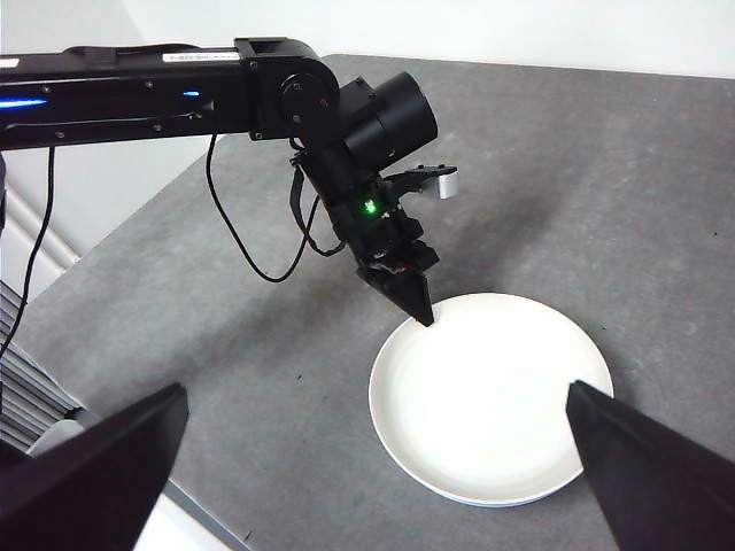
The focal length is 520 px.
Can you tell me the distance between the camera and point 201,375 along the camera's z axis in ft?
1.941

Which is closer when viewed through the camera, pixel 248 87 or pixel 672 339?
pixel 248 87

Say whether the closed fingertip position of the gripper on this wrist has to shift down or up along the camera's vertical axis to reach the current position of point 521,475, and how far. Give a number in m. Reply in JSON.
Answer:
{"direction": "down", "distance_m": 0.136}

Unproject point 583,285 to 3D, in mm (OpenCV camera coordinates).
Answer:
(214, 12, 537)

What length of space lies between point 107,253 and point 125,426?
79.3cm

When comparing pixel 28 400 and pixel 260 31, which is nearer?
pixel 260 31

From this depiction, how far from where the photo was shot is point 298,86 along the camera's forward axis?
0.368m

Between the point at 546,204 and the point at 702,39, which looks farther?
the point at 702,39

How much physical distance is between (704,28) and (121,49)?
0.686m

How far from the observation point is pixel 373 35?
0.969m

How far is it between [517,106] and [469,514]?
0.577 m

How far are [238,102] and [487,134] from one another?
0.464 metres

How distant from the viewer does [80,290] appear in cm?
75.5

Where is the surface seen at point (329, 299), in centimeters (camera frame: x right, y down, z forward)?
(-5.7, 3.0, 61.6)

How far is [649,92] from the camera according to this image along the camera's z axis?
27.82 inches

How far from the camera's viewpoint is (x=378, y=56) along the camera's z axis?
0.988 metres

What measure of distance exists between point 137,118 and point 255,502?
345 millimetres

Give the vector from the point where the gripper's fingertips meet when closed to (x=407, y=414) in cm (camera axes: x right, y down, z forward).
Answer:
(2.7, 10.3, 36.2)

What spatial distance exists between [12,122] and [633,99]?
27.82 inches

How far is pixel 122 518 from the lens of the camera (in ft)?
0.319

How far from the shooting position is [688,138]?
63.1cm

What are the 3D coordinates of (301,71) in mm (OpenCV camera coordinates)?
(-53, -143, 367)

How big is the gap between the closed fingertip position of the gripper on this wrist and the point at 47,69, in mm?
312

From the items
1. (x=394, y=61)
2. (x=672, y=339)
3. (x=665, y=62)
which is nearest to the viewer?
(x=672, y=339)

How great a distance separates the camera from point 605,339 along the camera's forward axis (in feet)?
1.614

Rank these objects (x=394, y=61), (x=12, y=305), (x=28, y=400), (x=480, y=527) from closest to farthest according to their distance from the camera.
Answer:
(x=480, y=527), (x=394, y=61), (x=12, y=305), (x=28, y=400)

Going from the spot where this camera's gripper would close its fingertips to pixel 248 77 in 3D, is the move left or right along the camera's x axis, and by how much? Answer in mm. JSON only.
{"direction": "left", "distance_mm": 88}
